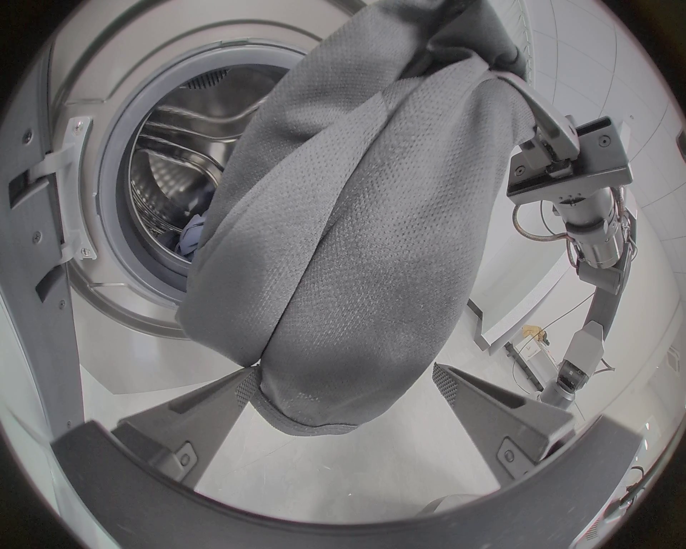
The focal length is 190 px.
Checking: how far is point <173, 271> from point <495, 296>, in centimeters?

I'd say 275.9 cm.

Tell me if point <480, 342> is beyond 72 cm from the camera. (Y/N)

Y

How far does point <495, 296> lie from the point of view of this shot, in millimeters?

Maybe 1909 mm.

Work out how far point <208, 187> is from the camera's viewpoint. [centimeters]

It's 35.5 cm away.

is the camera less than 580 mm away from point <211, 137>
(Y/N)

Y

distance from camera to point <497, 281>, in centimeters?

About 187.1 cm from the camera.

